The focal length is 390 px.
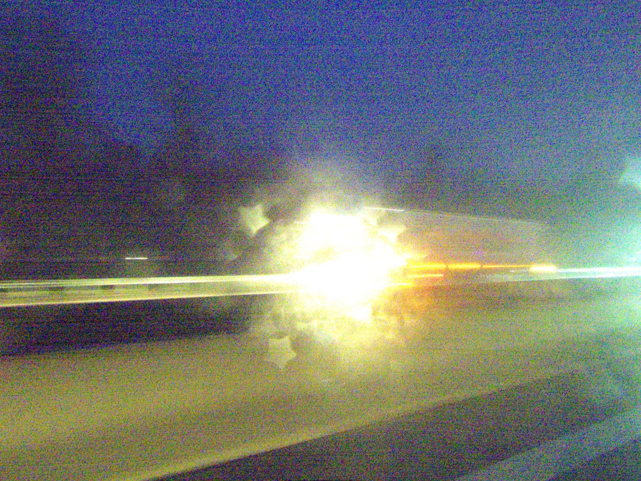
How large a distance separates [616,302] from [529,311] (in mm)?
2257

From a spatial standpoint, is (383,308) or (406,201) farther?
(406,201)

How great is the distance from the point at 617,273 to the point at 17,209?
28680 mm

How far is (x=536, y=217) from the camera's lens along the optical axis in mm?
26556

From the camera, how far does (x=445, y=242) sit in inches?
865

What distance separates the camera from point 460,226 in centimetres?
2276

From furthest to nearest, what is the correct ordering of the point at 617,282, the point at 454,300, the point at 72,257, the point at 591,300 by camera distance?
1. the point at 72,257
2. the point at 617,282
3. the point at 591,300
4. the point at 454,300

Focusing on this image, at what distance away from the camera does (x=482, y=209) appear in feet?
78.3

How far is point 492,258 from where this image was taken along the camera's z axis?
24.0 meters

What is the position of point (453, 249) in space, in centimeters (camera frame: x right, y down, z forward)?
(754, 48, 2229)

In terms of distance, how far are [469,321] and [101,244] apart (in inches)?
1680

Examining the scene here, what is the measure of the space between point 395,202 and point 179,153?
1899 centimetres

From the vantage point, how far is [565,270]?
8153 mm

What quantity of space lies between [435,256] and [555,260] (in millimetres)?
11236

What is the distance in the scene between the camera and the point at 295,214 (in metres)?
30.5

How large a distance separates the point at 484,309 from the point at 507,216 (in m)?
22.9

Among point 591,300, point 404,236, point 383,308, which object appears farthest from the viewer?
point 404,236

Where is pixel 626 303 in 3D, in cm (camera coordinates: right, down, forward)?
(484, 96, 616)

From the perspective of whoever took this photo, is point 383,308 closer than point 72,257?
Yes

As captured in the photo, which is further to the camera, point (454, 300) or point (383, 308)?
point (454, 300)

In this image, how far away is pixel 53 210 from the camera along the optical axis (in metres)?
25.2

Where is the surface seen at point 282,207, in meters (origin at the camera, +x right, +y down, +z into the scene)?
(-2.82, -2.37, 29.54)

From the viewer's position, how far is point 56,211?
82.8 ft
